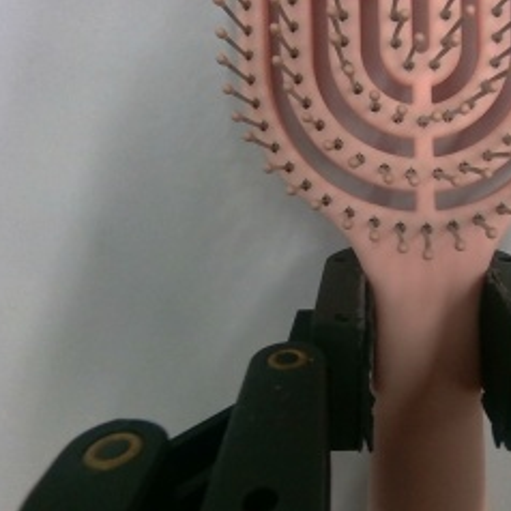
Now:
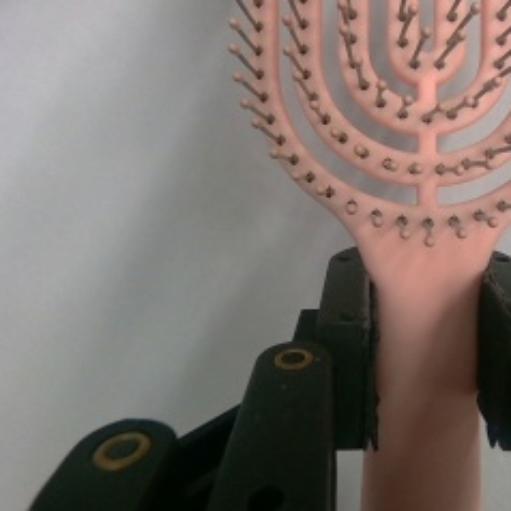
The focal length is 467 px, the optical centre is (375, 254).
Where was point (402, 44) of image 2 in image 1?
moved
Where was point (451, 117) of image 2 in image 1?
moved
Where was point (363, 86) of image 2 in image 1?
moved
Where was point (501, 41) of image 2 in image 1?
moved
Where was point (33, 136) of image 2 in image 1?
out of view
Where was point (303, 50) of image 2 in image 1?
moved
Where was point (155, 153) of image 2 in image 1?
[87, 56]
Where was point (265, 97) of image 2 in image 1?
moved
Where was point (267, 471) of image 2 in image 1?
on the gripper
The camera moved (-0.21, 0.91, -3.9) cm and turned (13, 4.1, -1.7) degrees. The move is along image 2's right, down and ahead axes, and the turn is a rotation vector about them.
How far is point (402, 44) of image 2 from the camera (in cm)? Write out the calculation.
Same point in image 1: it moved, so can't triangulate
Depth by eye ~ 7.5 cm
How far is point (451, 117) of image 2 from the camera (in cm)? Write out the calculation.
Same point in image 1: it moved, so can't triangulate
Depth by eye ~ 7.5 cm
